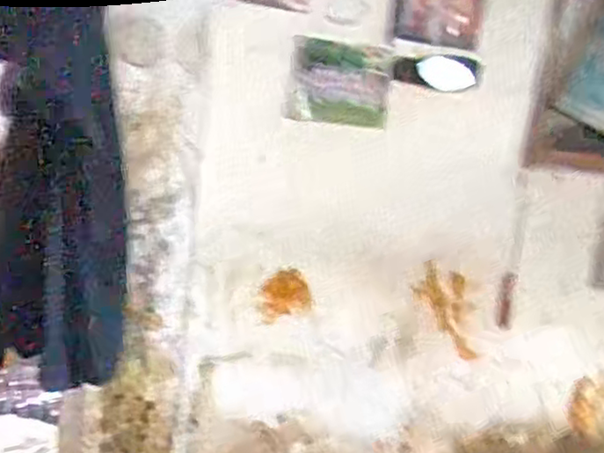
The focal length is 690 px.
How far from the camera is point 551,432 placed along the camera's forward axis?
6.709 ft

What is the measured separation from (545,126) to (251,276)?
0.851 metres

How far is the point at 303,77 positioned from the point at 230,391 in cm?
79.9

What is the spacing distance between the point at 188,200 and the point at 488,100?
0.745 metres

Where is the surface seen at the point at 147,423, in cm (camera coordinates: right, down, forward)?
(-38.5, 49.0, 173.0)

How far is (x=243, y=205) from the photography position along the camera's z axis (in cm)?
170.2

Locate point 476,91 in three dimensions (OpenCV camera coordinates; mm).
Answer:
(412, -318, 1622)

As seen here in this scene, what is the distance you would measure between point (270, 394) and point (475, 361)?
57.3 cm

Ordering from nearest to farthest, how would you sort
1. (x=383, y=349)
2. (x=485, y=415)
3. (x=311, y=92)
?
(x=311, y=92) < (x=383, y=349) < (x=485, y=415)

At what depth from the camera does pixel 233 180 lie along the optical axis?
1676 millimetres

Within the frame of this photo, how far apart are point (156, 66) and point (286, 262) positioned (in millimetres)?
580

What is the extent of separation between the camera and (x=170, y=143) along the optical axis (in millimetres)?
1553

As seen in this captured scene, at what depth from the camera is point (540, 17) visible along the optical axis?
1.601 m

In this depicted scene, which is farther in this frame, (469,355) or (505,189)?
(469,355)

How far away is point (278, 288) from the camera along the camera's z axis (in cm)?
173.9

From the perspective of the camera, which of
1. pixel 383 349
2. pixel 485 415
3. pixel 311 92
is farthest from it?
pixel 485 415

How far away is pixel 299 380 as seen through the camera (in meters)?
1.776

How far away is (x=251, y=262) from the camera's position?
1697 mm

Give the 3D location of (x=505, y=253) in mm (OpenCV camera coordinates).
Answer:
(512, 68, 1731)

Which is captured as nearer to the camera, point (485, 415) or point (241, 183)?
point (241, 183)

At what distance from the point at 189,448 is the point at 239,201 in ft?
2.096

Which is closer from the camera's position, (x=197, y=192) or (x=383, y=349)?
(x=197, y=192)

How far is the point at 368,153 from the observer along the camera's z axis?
65.53 inches
